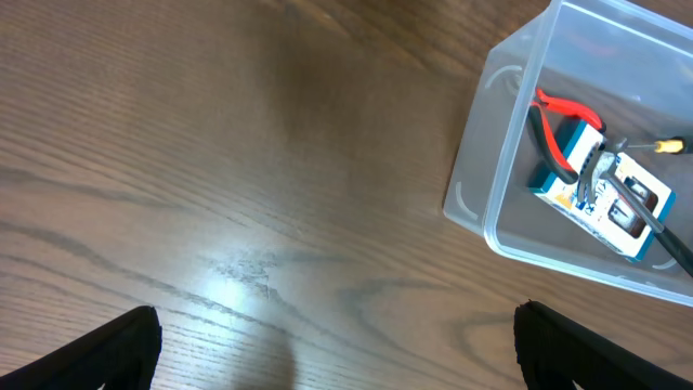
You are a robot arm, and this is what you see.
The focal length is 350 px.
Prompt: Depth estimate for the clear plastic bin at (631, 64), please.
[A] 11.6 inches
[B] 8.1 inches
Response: [A] 11.6 inches

